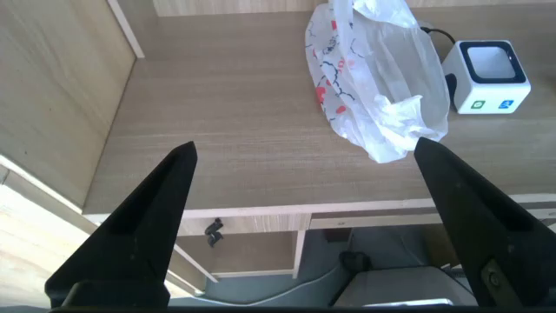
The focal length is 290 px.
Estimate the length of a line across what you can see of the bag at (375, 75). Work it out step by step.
True span ≈ 20.9 cm
Opposite edges: (317, 93), (438, 57)
Apparent span = sqrt((438 - 317)^2 + (93 - 57)^2) = 126 px
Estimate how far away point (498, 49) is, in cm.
46.4
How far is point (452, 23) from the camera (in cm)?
61.4
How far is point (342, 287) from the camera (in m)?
0.974
